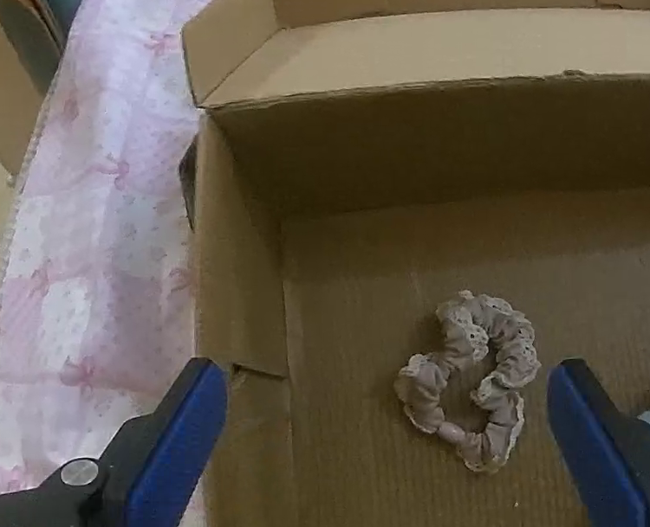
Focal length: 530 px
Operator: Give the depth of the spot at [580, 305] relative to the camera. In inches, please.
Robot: roughly 9.2 in
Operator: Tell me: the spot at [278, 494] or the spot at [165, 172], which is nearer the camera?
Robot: the spot at [278, 494]
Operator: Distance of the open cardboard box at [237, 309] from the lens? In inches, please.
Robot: roughly 7.3 in
